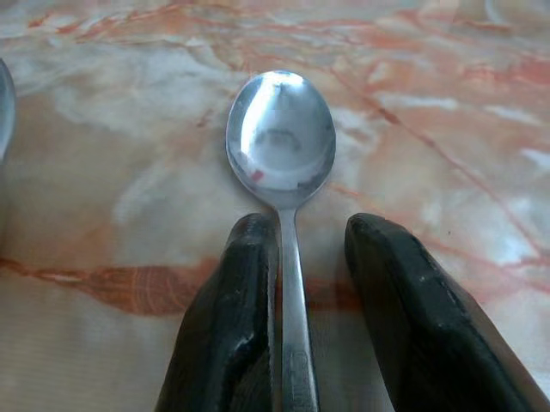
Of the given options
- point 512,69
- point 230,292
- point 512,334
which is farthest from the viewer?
point 512,69

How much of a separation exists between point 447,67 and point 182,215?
0.153 m

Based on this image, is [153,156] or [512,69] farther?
[512,69]

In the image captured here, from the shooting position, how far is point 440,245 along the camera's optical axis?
0.110 m

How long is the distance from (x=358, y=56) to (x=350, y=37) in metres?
0.022

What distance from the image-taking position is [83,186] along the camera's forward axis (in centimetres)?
12.7

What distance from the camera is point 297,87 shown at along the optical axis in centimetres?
14.7

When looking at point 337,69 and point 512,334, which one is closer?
point 512,334

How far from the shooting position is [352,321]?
9.3 centimetres

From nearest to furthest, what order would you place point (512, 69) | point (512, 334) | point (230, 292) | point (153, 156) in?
point (230, 292) < point (512, 334) < point (153, 156) < point (512, 69)

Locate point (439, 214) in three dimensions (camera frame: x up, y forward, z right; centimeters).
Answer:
(-0.4, 11.8, 5.6)

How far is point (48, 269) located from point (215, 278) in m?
0.063

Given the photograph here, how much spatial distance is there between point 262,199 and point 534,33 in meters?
0.197

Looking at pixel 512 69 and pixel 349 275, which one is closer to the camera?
pixel 349 275

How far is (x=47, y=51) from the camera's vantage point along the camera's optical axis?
19.1cm

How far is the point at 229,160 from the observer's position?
0.131 meters

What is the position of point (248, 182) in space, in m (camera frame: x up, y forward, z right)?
(0.007, 0.128, -0.010)

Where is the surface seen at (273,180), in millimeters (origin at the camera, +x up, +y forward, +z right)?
(8, 132, -1)

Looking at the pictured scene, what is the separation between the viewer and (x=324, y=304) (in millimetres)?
96

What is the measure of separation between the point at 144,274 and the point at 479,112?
15.3cm

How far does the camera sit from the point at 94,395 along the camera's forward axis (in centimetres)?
8.4

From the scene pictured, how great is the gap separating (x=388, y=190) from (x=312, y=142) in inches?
1.40

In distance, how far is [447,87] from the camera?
0.546ft
